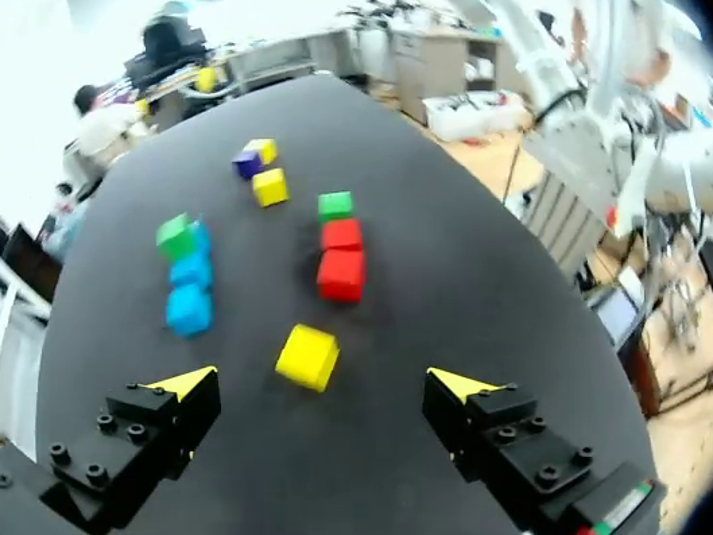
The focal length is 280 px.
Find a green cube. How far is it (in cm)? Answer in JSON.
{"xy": [336, 205], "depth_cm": 27.0}
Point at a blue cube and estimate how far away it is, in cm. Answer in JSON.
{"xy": [189, 306], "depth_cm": 23.0}
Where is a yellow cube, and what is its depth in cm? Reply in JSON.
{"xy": [309, 356], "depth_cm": 18.6}
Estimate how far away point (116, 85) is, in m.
1.698
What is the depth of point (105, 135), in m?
1.388
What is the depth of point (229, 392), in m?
0.208
